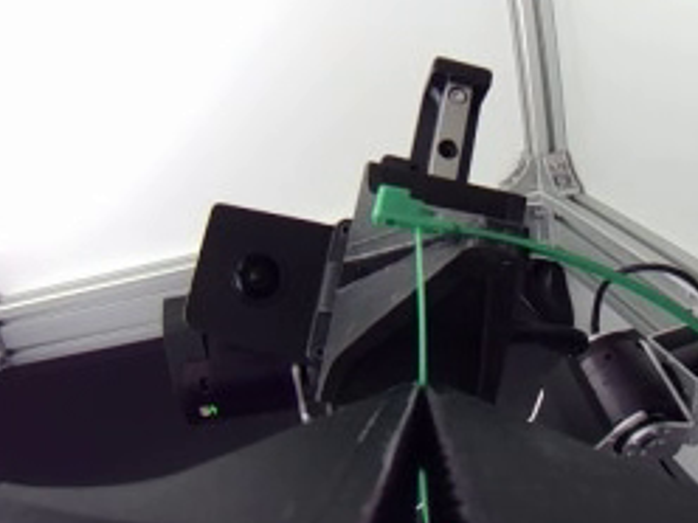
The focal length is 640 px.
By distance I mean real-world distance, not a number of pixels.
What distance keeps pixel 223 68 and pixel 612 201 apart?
17.44 inches

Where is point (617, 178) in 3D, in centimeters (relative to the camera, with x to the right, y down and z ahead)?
(26.8, -8.3, 59.8)

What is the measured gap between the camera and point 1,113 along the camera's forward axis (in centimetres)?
65.5

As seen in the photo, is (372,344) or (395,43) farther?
(395,43)

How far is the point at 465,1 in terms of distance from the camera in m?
0.68

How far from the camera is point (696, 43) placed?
0.41m

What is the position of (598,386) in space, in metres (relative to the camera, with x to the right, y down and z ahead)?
(0.155, 0.081, 0.376)

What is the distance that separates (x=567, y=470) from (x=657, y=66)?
509 millimetres

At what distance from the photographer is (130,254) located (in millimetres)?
733

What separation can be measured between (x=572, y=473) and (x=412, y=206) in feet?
0.19

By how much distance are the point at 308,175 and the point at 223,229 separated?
1.715 ft

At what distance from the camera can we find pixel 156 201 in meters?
0.72

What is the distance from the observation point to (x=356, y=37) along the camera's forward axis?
0.68 meters

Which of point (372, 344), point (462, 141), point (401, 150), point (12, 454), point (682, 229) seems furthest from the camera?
point (12, 454)

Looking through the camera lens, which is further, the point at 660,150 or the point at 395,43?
the point at 395,43

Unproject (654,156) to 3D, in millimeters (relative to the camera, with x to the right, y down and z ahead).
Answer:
(270, -93, 517)

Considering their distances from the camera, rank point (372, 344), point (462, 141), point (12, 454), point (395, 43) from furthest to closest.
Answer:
point (12, 454)
point (395, 43)
point (462, 141)
point (372, 344)

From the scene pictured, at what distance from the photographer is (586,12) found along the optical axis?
57.2 cm

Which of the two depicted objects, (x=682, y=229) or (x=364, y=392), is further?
(x=682, y=229)

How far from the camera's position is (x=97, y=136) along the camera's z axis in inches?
26.84

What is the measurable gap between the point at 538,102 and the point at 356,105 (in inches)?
8.26

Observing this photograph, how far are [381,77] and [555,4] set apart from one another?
0.698 feet

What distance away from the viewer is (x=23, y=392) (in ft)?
6.15
